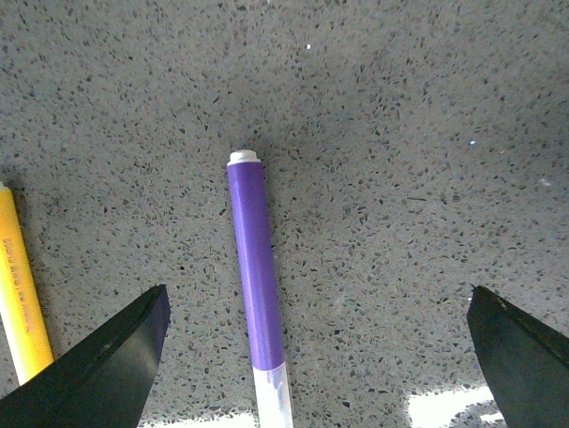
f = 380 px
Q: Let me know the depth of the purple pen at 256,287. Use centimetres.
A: 16.3 centimetres
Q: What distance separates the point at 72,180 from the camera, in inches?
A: 7.0 inches
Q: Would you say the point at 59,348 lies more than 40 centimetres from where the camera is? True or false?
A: False
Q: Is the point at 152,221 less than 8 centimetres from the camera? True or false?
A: False
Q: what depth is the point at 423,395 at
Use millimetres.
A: 169 millimetres
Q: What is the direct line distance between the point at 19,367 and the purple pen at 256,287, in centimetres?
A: 11.8 centimetres
